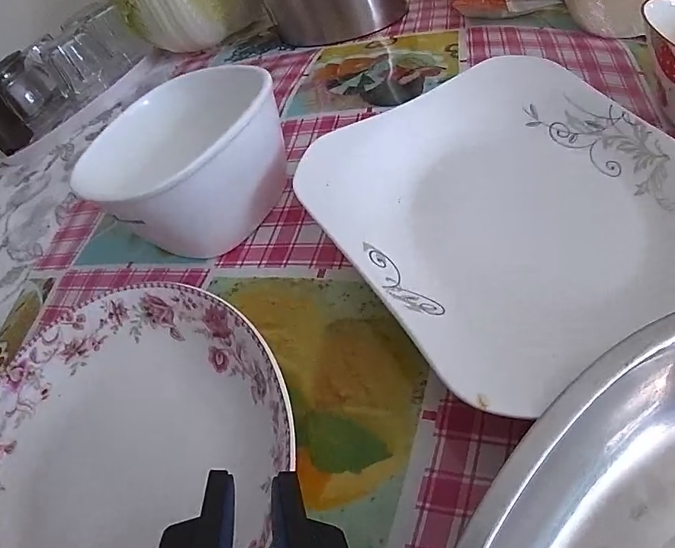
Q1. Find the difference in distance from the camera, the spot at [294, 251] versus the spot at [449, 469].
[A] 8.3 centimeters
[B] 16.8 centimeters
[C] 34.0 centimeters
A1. [A]

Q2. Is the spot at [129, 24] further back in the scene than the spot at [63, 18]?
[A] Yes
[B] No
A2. [B]

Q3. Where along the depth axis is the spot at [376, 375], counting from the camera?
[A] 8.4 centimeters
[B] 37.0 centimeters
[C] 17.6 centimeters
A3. [C]

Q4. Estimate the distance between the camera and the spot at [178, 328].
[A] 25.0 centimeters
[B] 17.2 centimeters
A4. [B]

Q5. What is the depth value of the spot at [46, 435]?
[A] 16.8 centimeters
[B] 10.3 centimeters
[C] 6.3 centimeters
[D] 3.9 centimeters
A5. [A]

